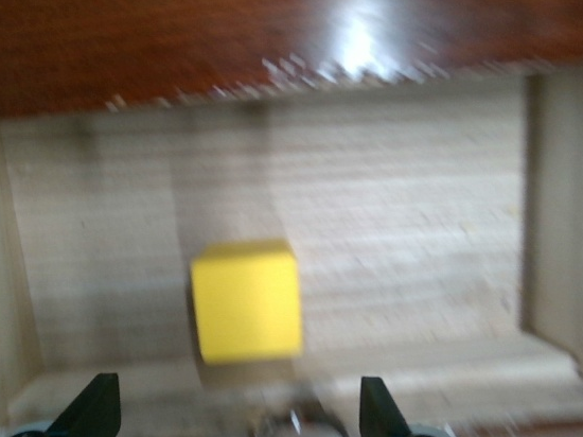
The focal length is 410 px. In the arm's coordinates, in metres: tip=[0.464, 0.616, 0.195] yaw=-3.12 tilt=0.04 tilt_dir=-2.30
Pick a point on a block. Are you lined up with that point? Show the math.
Block: at (247, 299)
Spot straight below the gripper: (246, 353)
Gap right in the image ≈ 0.001 m
Gap up in the image ≈ 0.027 m
Image right, in the arm's axes = (cos(yaw), sin(yaw)) = (cos(-3.12), sin(-3.12)) = (-1.000, -0.022)
Image up, in the arm's axes = (-sin(yaw), cos(yaw)) = (0.022, -1.000)
Move = gap right × image right + gap up × image up = 0.001 × (-1.000, -0.022) + 0.027 × (0.022, -1.000) = (0.000, -0.027) m
Target = tip + move = (0.464, 0.616) + (0.000, -0.027) = (0.464, 0.589) m
Distance to move = √(0.000² + (-0.027)²) = 0.027 m
Lined up (within 0.02 m)? 0.027 ≥ 0.02, so no
